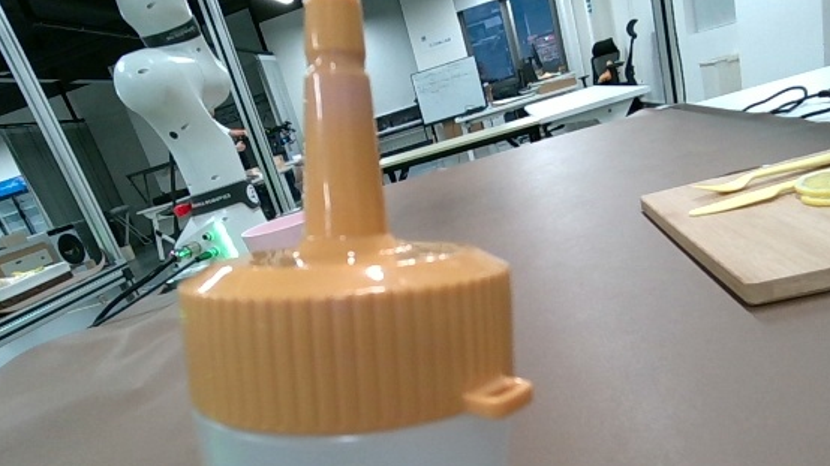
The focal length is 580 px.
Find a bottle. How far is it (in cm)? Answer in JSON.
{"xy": [349, 409], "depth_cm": 8.0}
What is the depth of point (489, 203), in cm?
99.4
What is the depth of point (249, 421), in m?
0.08
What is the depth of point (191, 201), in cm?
108.3
